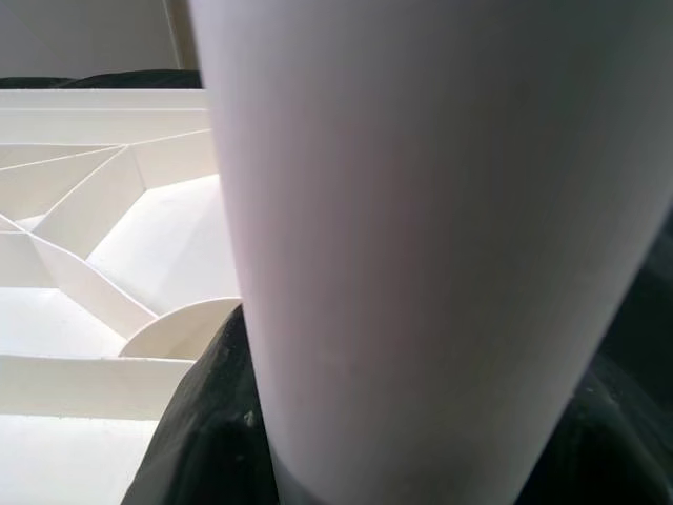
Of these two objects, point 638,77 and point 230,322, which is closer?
point 638,77

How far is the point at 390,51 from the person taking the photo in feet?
0.128

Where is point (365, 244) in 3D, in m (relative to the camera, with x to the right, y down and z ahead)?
(0.003, 0.000, 0.048)

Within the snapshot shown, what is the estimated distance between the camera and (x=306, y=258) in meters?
0.051

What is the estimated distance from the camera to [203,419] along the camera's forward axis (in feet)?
0.189

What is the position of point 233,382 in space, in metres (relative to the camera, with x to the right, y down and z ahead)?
(-0.015, 0.020, 0.062)

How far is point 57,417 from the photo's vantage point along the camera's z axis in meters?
0.128

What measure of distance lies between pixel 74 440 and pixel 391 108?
5.44 inches

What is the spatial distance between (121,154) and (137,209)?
36 millimetres

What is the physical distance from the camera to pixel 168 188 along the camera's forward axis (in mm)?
267

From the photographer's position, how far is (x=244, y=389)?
0.061 metres

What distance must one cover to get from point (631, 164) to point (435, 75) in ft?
0.086

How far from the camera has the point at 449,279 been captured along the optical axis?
0.049 meters

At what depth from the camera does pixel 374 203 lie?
0.150 ft

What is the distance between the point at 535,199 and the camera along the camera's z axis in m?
0.045

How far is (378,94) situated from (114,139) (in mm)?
293

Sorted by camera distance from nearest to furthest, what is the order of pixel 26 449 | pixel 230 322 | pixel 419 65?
pixel 419 65 → pixel 230 322 → pixel 26 449

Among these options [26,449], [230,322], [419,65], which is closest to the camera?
[419,65]

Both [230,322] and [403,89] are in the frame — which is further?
[230,322]

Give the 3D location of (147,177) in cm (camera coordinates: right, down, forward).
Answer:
(-12.0, -4.5, 26.6)

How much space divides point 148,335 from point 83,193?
0.135m

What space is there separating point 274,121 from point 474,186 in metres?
0.022
